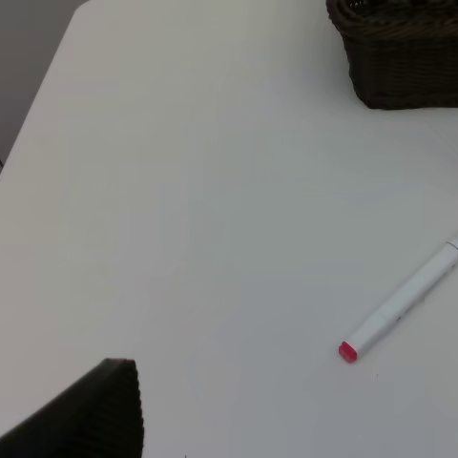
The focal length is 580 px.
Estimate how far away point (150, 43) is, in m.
0.59
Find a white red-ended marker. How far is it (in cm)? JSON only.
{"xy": [416, 289], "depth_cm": 38.4}
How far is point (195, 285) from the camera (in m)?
0.41
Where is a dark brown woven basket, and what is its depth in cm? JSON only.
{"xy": [455, 57], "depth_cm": 44.8}
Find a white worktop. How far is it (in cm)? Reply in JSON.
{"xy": [189, 191], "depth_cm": 46.2}
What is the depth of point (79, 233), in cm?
44.0
